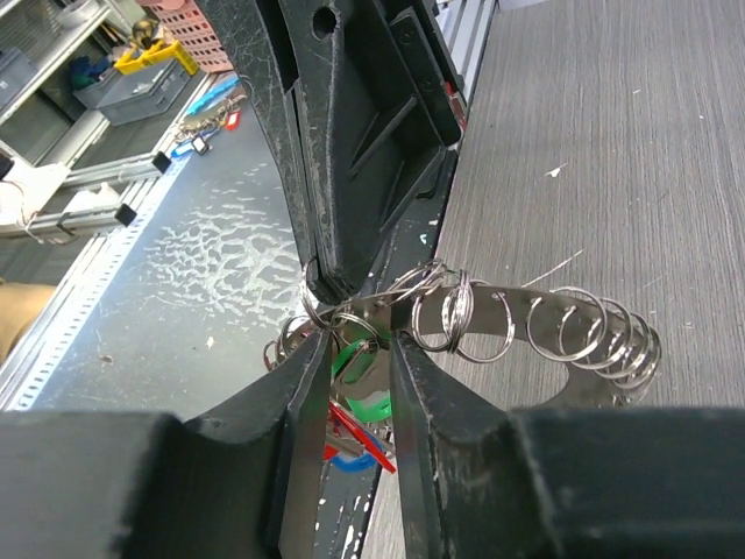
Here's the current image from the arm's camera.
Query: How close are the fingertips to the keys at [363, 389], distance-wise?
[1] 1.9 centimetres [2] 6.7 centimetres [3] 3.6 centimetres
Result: 1
